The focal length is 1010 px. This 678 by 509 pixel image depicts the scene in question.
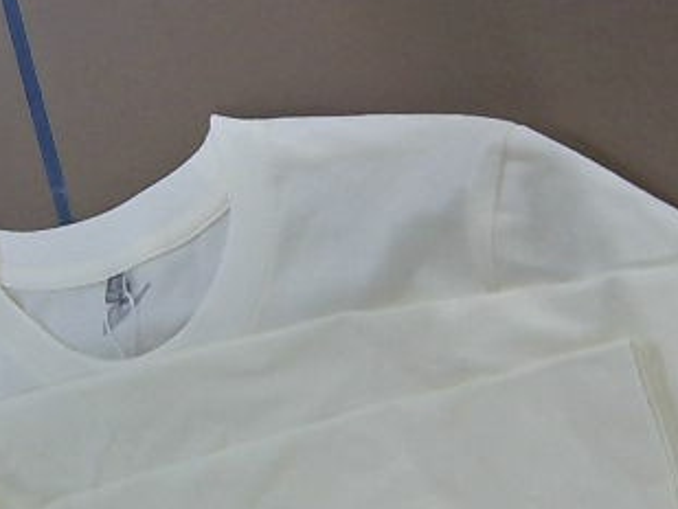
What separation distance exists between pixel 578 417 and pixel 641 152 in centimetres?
8.4

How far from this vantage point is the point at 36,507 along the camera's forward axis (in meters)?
0.45

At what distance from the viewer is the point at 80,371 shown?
1.424 feet

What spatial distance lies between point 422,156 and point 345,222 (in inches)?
1.53

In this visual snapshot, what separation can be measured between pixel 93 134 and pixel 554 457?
0.736ft

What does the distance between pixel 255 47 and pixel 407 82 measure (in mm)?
65

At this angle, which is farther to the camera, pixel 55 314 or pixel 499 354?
pixel 55 314

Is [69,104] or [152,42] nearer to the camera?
[152,42]

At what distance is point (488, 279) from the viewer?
329 mm

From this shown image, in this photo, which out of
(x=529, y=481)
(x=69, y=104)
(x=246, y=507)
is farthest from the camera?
(x=69, y=104)

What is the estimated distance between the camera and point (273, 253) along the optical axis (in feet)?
1.23

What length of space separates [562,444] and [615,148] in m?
0.09

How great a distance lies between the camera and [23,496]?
1.505ft

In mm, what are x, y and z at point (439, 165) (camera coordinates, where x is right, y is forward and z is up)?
(33, 334, 29)

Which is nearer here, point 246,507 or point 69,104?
point 246,507

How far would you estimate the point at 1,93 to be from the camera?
0.44 m

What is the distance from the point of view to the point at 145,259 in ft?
1.34

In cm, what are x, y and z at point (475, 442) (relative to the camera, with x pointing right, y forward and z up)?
(4.4, 33.4, -6.1)

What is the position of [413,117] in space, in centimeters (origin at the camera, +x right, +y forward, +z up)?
(2.5, 33.7, 4.6)

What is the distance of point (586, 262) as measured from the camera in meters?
0.31

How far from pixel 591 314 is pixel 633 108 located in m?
0.06

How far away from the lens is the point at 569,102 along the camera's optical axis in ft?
1.01

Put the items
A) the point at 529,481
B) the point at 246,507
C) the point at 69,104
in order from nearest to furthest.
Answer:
the point at 529,481
the point at 246,507
the point at 69,104
